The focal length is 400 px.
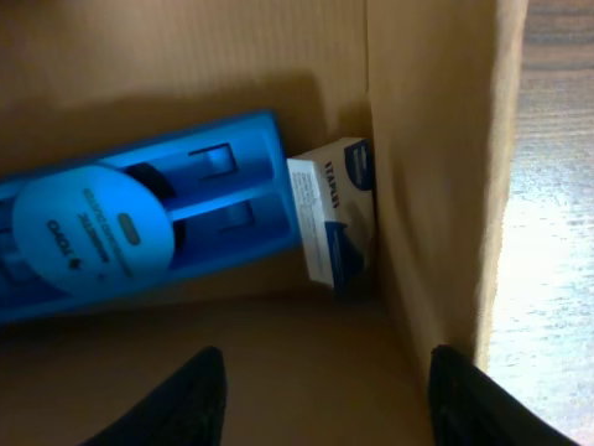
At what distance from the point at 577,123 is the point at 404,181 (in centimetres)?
10.0

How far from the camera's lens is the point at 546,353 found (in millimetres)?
217

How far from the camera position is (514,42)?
0.213 feet

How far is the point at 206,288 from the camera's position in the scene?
18.7 cm

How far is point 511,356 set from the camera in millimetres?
217

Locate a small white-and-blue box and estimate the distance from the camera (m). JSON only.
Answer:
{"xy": [334, 212], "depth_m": 0.148}

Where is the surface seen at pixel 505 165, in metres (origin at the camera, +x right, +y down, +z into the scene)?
(0.039, -0.011, 0.073)

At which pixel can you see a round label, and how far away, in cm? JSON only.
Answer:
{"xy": [109, 223], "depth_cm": 14.8}

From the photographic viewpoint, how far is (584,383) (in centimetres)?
22.9

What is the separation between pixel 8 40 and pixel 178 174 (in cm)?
7.6

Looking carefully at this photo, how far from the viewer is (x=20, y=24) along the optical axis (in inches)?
5.80

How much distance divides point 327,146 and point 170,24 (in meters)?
0.07

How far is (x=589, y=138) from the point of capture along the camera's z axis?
0.17 m

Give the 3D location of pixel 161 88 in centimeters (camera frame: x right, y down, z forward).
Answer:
(-5.1, -5.1, 15.6)

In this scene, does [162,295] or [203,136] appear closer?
[203,136]

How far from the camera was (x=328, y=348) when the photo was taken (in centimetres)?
15.2

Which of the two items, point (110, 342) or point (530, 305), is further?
point (530, 305)

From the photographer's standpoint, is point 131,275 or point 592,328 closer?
point 131,275

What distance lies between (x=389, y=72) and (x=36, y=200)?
12.7cm
